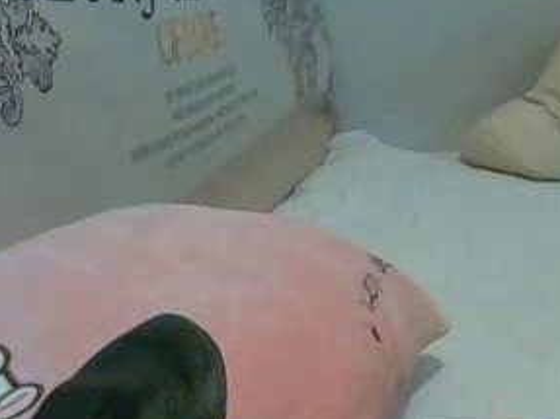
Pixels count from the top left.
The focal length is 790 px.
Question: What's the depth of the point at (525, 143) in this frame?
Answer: 118.9 cm

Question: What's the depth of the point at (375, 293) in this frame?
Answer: 47.0 cm

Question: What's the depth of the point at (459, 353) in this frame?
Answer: 61.0 cm

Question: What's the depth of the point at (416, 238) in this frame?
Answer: 87.7 cm

